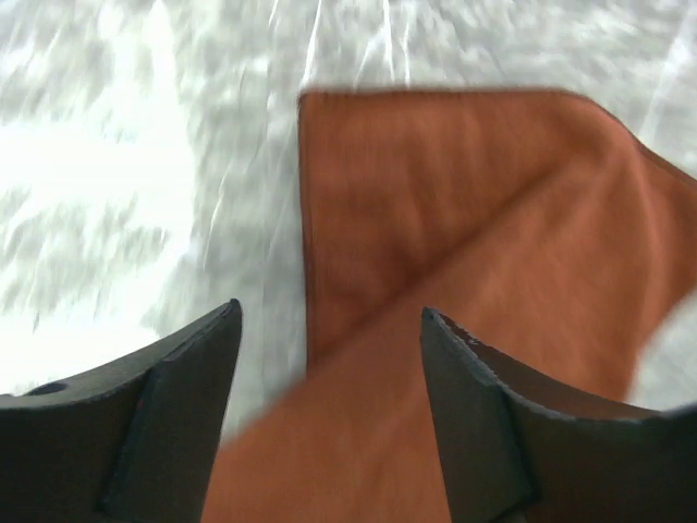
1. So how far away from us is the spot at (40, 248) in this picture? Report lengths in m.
Approximately 0.175 meters.
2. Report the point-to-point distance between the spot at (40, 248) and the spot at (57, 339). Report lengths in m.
Approximately 0.040 meters.
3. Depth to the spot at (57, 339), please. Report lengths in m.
Approximately 0.183 meters.
